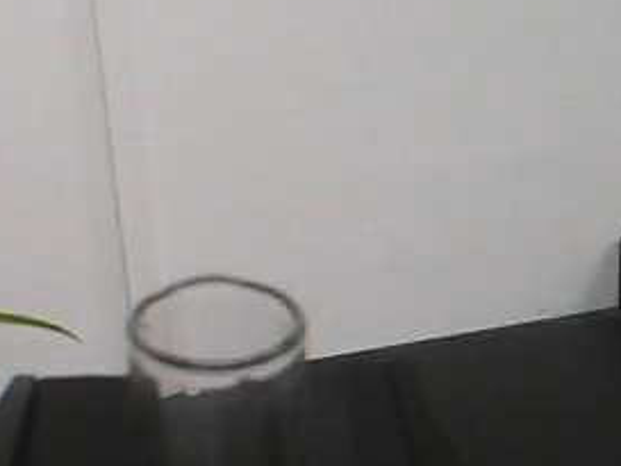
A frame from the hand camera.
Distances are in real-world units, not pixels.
line length the spot at (503, 44) to the spot at (303, 451) - 88.4 cm.
the spot at (569, 14) distance from viewpoint - 96.1 cm.
camera range to the spot at (594, 1) - 96.4 cm.
the spot at (226, 333) observed depth - 10.7 cm.
more remote of the spot at (278, 12) and the spot at (303, 451) - The spot at (278, 12).
range the spot at (594, 1) to the spot at (253, 7) - 29.6 cm.
straight-line distance the spot at (226, 333) to the spot at (569, 14) - 90.4 cm.
camera range to the spot at (503, 44) - 95.0 cm.
